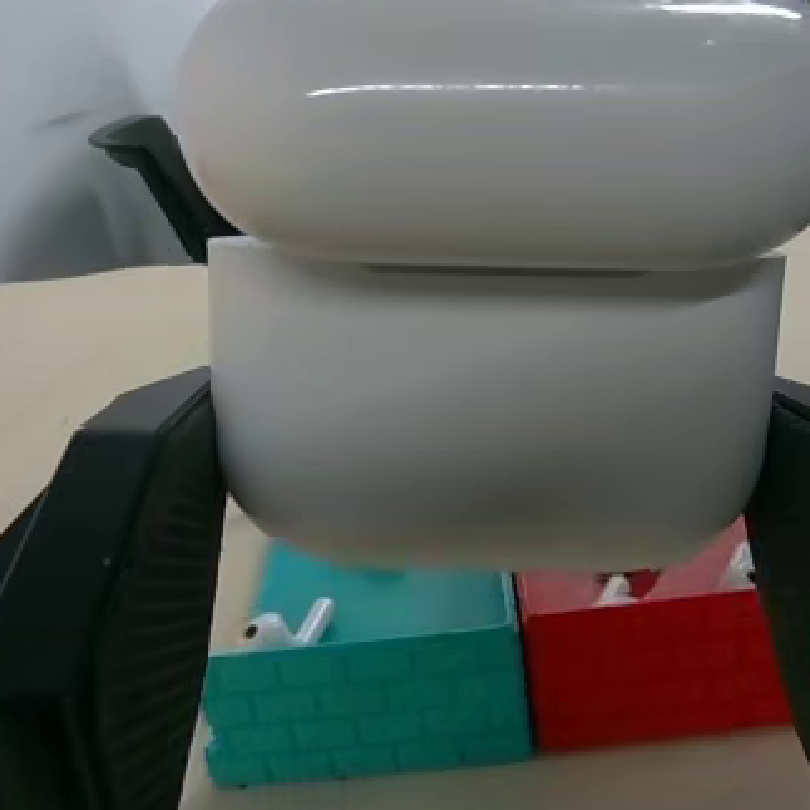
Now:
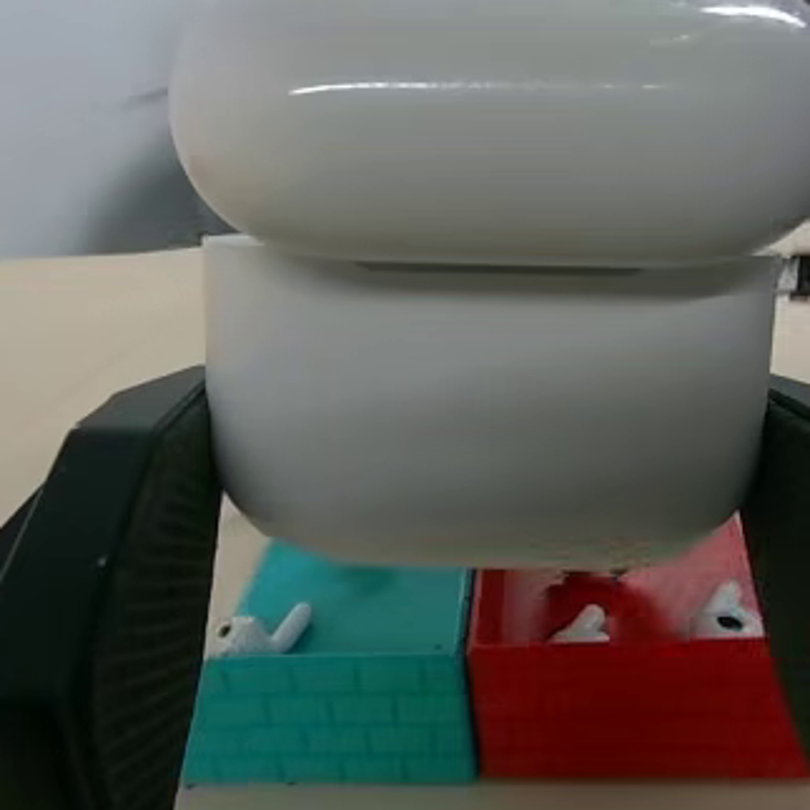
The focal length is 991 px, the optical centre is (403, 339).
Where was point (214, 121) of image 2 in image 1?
moved
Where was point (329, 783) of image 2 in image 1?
[382, 774]
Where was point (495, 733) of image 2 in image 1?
[552, 704]
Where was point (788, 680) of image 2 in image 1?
on the gripper
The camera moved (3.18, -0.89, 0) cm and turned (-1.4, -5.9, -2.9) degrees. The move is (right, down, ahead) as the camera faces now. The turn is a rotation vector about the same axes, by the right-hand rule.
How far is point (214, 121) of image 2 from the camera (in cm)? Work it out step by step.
Match in image 1: it moved, so can't triangulate
Depth by eye ≈ 7.6 cm
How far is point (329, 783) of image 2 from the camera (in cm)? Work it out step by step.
Match in image 1: (382, 774)
Lens distortion: small
Corrected for the turn = (382, 774) rotated by (1.4, 5.9, 2.9) degrees = (463, 747)
Shift in x = 463 - 329 = 134 px
Pixels from centre = 463 - 403 = 60 px
Depth = (focal length * move right - pixels from centre * move ahead) / shift = (991 * 3.18 - 60 * 0) / 134 = (3151.38 - 0) / 134 = 3151.38 / 134 = 23.5 cm
